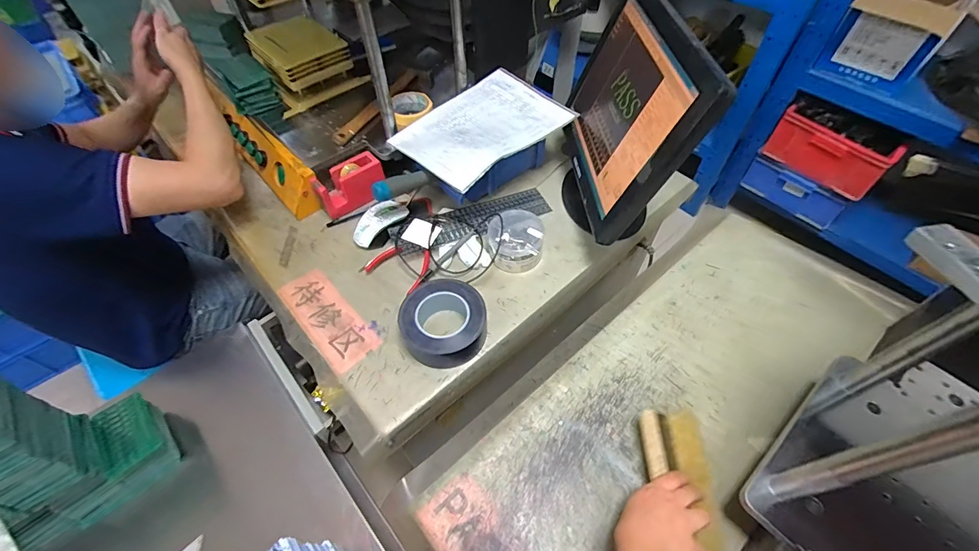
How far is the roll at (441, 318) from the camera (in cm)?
65.9
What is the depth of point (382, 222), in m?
0.77
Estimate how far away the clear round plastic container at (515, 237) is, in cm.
74.0
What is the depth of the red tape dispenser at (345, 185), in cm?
81.3
